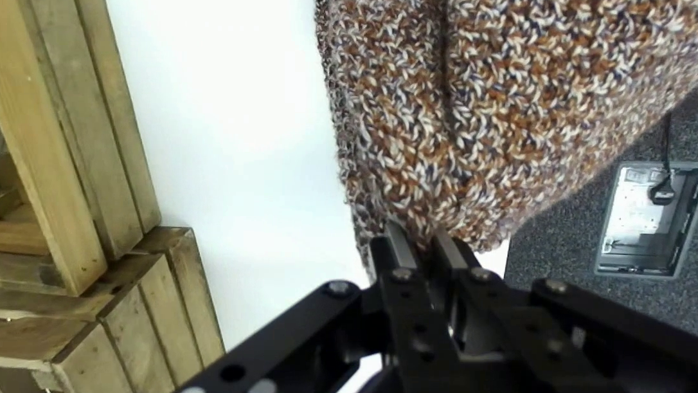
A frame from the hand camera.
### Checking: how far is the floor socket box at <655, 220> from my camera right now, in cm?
117.6 cm.

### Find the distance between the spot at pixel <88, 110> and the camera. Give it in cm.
38.1 cm.

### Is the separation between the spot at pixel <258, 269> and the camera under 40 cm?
No.

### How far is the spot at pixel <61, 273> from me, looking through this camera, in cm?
36.5 cm.

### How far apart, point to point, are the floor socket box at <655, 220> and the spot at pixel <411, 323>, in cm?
133.0 cm.

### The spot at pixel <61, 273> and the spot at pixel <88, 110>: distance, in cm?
14.3 cm.

